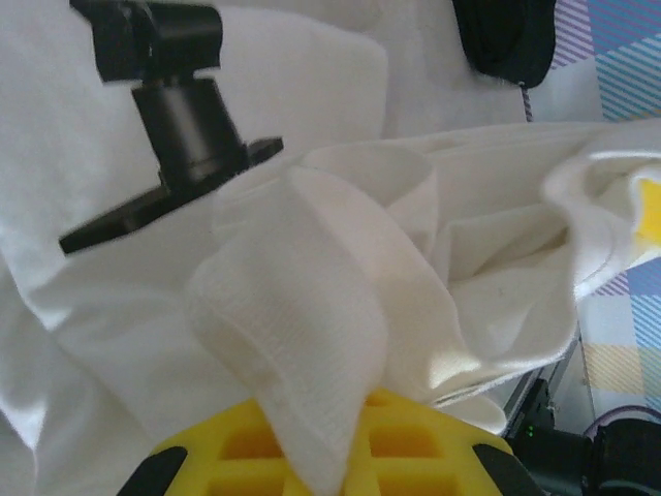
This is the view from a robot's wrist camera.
The distance from the camera to the surface at (214, 442) is 6 centimeters.
The vector from the surface at (622, 372) to the surface at (87, 279) has a length of 77 centimeters.
The surface at (312, 97) appears at a camera distance of 25 centimeters.
From the camera's viewpoint, the farther of the surface at (622, 372) and the surface at (48, 393) is the surface at (622, 372).
From the camera's viewpoint, the farther of the surface at (253, 127) and the surface at (87, 279) is the surface at (253, 127).
